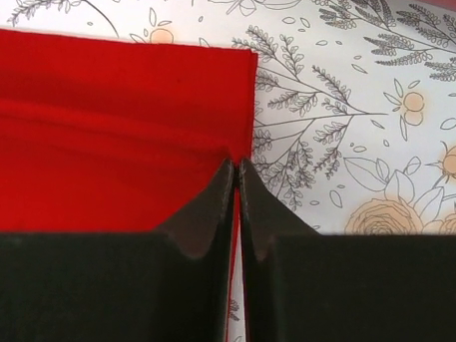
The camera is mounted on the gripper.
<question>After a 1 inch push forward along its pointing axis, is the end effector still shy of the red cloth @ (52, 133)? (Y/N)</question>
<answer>Y</answer>
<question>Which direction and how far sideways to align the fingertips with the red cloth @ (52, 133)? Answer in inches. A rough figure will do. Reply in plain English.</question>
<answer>With respect to the gripper tips, the lateral displacement of the red cloth @ (52, 133) is 4 inches left.</answer>
